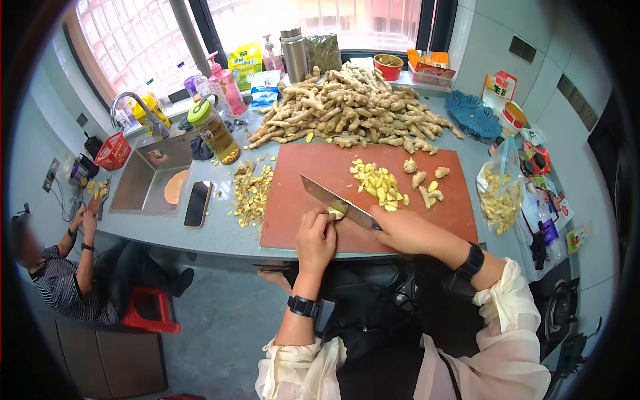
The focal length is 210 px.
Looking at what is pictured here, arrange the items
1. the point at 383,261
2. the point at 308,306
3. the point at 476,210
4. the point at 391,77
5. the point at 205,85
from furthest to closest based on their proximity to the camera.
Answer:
the point at 383,261, the point at 391,77, the point at 205,85, the point at 476,210, the point at 308,306

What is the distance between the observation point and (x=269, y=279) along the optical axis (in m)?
0.935

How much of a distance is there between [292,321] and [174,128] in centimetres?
95.2

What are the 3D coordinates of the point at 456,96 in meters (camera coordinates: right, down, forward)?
(0.546, -0.398, 0.619)

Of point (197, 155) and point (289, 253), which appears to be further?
point (197, 155)

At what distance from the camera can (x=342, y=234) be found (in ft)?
1.437

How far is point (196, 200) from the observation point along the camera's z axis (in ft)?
1.717

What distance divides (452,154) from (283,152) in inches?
19.73

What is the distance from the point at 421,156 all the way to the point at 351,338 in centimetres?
50.5

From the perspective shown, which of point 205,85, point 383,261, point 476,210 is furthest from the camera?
point 383,261

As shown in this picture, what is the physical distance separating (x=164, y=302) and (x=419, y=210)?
1.656 metres

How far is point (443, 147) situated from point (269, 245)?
578 millimetres

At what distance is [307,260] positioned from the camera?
0.385 m

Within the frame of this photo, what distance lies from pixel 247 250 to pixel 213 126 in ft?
1.071

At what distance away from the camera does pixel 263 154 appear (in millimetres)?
584

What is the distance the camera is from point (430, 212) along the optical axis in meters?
0.437

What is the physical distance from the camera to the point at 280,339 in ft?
1.054

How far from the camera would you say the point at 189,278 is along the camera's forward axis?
3.848 ft

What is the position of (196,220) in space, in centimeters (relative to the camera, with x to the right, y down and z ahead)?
(-35.0, 7.1, 49.5)

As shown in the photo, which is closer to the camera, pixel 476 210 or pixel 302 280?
pixel 302 280

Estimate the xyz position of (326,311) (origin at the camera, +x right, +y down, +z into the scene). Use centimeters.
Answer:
(1.1, 21.8, 34.0)

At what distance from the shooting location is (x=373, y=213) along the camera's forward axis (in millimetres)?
358

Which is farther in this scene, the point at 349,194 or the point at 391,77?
the point at 391,77
